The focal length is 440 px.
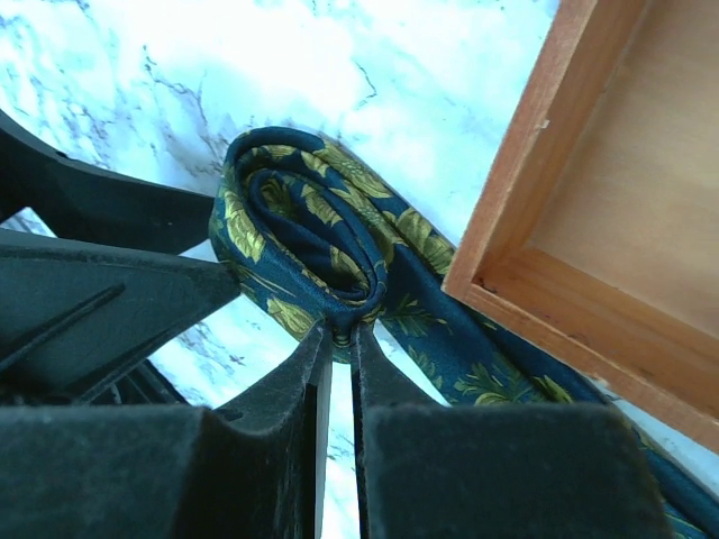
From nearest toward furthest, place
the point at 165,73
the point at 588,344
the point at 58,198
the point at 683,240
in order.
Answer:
1. the point at 588,344
2. the point at 683,240
3. the point at 58,198
4. the point at 165,73

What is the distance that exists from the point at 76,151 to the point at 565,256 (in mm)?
345

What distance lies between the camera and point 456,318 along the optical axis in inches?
6.03

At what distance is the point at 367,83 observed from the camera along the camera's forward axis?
0.167 m

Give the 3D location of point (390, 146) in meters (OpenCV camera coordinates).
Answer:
(0.010, -0.048, 0.168)

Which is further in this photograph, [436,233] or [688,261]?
[436,233]

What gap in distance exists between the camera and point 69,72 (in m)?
0.301

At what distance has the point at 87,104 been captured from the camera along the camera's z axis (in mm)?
298

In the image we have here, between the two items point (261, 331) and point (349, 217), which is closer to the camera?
point (349, 217)

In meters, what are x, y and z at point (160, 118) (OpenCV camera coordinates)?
(-0.117, -0.089, 0.251)

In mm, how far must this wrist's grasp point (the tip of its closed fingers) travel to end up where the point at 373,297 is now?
15

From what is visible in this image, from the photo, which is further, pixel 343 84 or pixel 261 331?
pixel 261 331

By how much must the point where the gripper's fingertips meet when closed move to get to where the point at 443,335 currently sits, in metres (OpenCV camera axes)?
(0.035, 0.003, 0.009)

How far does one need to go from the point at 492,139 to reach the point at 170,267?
4.43 inches

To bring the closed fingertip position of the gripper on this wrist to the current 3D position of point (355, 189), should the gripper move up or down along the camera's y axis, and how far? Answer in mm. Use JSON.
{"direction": "up", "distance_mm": 52}

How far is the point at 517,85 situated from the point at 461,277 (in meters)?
0.069

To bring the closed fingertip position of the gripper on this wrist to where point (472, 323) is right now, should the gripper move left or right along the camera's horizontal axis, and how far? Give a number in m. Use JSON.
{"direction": "right", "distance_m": 0.043}

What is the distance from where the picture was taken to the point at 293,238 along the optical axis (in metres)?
0.165

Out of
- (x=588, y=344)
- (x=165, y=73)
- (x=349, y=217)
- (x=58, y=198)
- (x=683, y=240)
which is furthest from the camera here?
(x=165, y=73)

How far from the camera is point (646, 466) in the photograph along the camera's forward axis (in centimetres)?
3.0

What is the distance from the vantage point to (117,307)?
138 mm

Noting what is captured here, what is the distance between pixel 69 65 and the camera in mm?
299

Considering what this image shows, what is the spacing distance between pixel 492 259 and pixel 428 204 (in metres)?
0.055

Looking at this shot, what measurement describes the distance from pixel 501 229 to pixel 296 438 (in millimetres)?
68

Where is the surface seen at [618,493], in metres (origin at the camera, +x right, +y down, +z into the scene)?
(0.017, 0.015, 0.029)

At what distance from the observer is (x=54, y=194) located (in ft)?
0.648

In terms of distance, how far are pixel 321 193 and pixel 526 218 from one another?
0.264ft
